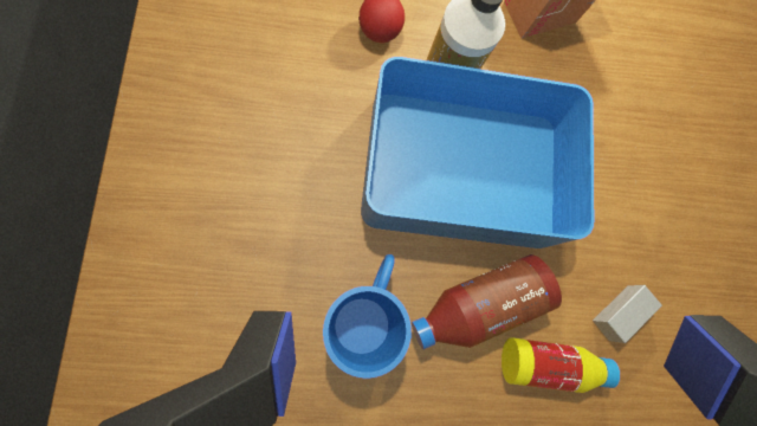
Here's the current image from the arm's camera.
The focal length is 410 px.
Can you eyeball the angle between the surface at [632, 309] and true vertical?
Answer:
roughly 89°
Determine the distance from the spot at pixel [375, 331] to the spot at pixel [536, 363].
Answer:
roughly 168 millimeters
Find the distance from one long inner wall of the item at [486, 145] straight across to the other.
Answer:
roughly 166 millimeters
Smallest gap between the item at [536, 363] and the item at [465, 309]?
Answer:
roughly 11 millimeters
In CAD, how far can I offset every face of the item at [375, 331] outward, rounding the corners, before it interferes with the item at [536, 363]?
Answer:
roughly 123 millimeters
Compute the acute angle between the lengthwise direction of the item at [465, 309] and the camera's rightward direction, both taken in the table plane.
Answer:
roughly 22°
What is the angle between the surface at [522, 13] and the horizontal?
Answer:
roughly 90°
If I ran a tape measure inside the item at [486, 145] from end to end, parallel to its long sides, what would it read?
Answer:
roughly 229 millimeters
